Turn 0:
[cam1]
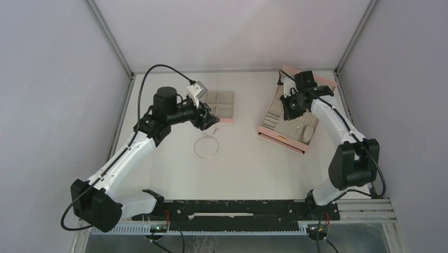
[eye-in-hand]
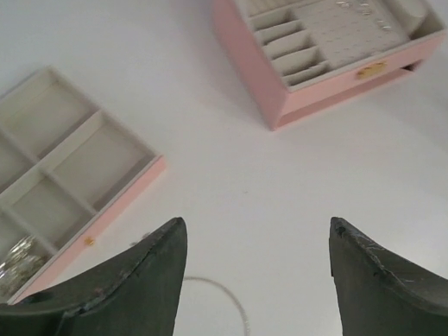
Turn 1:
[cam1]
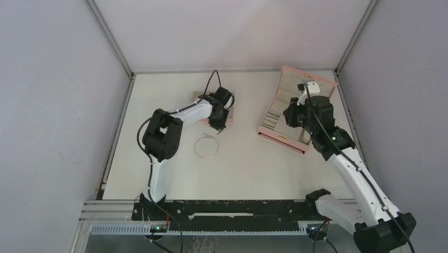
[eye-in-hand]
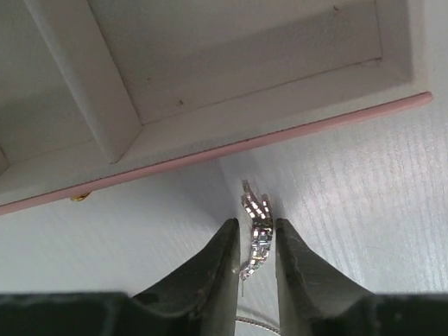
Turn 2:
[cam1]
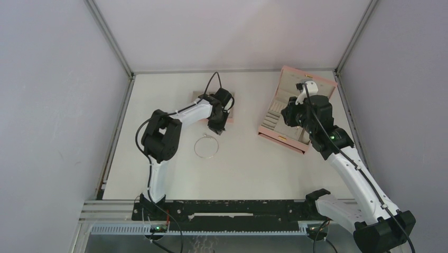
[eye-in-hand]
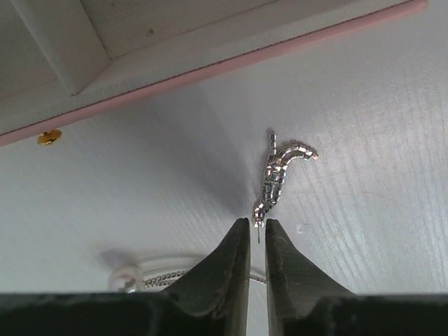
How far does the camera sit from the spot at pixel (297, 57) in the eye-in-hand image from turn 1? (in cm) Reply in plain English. Roughly 11.3 centimeters.
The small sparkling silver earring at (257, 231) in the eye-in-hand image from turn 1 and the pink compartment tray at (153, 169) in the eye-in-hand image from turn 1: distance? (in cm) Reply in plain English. Roughly 6.1 centimeters.
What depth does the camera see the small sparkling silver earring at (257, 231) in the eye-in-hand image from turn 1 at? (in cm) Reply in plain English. 15.0 centimeters from the camera.
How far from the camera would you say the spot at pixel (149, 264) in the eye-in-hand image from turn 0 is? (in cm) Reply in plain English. It's 10.0 centimeters away.
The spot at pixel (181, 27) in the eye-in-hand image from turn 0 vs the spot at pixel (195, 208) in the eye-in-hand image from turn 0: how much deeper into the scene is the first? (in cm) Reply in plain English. Roughly 8.8 centimeters.
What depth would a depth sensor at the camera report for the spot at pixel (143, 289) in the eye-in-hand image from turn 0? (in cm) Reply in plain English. 9.5 centimeters or so.
